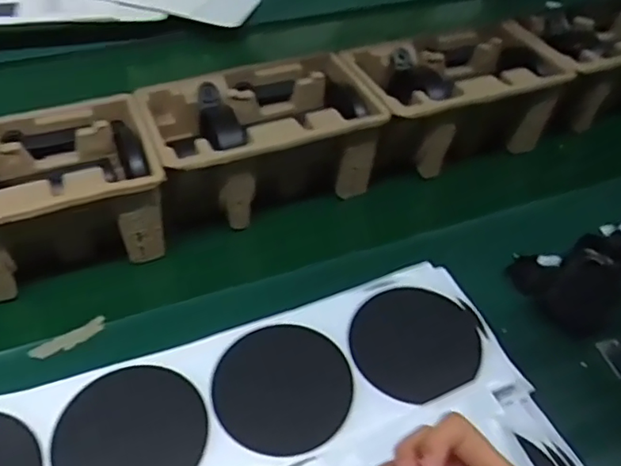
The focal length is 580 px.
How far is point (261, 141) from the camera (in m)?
0.552
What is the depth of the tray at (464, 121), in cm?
66.8
